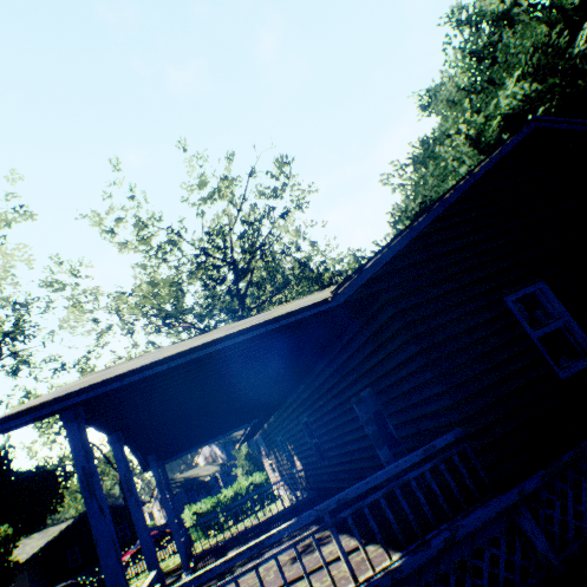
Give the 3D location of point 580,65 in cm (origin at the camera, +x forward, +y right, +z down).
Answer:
(2349, 1642, -1298)

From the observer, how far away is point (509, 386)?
19.8 feet

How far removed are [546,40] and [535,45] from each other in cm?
152

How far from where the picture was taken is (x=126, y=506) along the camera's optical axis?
134 ft

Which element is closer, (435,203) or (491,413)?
(491,413)

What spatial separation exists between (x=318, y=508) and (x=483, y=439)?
8.75ft

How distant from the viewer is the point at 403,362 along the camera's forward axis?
643cm

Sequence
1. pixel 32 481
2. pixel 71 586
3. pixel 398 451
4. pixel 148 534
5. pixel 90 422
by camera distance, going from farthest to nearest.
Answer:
pixel 32 481 → pixel 71 586 → pixel 398 451 → pixel 148 534 → pixel 90 422

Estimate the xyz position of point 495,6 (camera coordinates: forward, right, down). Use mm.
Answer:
(31034, 15246, -21648)

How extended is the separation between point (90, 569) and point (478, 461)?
4207 cm

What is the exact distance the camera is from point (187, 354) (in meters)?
4.72

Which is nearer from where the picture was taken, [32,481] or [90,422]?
[90,422]

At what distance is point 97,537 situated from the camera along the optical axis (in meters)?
4.04

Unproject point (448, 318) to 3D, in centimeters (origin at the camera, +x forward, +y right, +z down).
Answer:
(643, 257, 44)

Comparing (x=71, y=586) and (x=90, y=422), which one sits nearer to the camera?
(x=90, y=422)

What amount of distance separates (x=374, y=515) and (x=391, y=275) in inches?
192

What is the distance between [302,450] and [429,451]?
9472 millimetres

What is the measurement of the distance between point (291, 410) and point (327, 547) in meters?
6.87

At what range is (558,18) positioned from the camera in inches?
1087

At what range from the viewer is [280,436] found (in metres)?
16.5

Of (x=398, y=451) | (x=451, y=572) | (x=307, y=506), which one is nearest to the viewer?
(x=451, y=572)

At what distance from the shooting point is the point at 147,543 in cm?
607

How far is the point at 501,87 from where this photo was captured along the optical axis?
1021 inches
